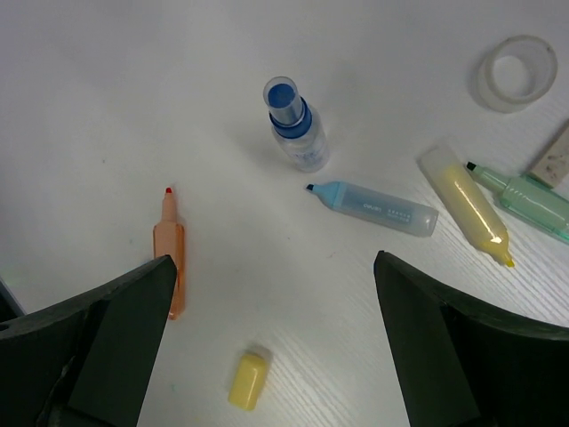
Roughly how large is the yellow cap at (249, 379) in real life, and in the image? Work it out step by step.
Physical span ≈ 4.2 cm
Opposite edges: (239, 407), (258, 356)
Span in the image = √((258 - 239)² + (407 - 356)²) = 54 px
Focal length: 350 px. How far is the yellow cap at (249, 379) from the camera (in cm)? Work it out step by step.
Distance from the camera = focal length · physical span / span in the image = 350 · 4.2 / 54 = 27.2 cm
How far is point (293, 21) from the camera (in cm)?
30.4
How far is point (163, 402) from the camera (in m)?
0.31
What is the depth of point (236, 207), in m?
0.30
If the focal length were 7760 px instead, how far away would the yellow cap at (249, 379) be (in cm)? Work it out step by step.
Distance from the camera = focal length · physical span / span in the image = 7760 · 4.2 / 54 = 603.6 cm
